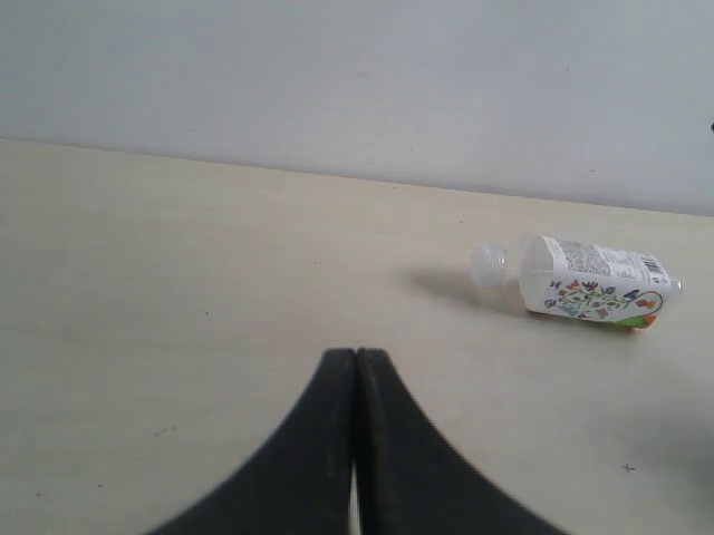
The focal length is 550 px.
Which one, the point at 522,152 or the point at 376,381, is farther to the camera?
the point at 522,152

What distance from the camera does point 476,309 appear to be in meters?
0.505

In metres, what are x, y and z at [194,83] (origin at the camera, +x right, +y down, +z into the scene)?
(-0.164, -0.164, 0.565)

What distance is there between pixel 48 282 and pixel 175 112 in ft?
0.773

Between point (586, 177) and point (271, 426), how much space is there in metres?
0.547

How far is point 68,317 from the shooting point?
39.9 centimetres

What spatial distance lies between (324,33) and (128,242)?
0.276m

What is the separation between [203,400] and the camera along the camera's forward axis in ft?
1.198

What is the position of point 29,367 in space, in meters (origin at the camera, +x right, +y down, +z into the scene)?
(-0.211, 0.081, 0.359)

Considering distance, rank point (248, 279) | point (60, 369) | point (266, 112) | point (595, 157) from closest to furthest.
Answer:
1. point (60, 369)
2. point (248, 279)
3. point (266, 112)
4. point (595, 157)

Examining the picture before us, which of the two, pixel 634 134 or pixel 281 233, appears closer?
pixel 281 233

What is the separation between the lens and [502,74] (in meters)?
0.610

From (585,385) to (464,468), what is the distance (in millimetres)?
427

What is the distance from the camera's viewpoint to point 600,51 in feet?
2.006

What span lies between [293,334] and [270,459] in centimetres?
36.1

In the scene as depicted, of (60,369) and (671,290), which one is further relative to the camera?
(671,290)

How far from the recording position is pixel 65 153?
576 millimetres

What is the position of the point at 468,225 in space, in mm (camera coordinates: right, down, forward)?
(129, -20, 625)

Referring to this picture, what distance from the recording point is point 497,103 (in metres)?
0.631

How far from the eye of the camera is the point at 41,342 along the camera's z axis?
376 mm

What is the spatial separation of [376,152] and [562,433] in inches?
14.48

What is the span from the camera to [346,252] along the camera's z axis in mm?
534

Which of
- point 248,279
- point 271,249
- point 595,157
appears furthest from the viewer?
point 595,157
